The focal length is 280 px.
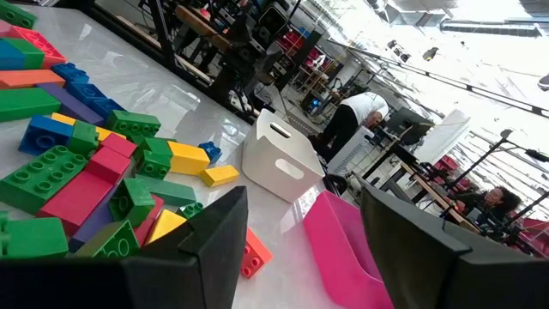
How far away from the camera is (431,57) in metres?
4.804

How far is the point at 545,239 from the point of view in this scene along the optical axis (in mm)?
2981

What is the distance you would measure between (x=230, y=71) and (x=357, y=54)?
198.00 inches

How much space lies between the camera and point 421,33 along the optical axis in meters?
4.811

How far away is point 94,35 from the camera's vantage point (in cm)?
55.9

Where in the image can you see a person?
(350, 118)

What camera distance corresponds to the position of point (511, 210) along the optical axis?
118.17 inches

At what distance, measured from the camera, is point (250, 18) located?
508mm

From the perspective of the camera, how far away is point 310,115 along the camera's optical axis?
558.4 centimetres

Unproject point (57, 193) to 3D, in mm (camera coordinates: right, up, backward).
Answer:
(-174, -32, -225)

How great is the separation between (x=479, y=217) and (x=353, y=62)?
3339 mm

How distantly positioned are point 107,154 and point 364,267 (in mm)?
433

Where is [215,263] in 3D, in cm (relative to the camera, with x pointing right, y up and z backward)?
(-1.4, -2.7, -7.0)

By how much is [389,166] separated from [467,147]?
1146mm

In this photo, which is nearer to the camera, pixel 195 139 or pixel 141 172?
pixel 141 172

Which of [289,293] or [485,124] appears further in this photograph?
[485,124]

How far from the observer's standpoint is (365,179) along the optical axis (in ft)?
15.419

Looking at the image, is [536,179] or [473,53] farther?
[473,53]
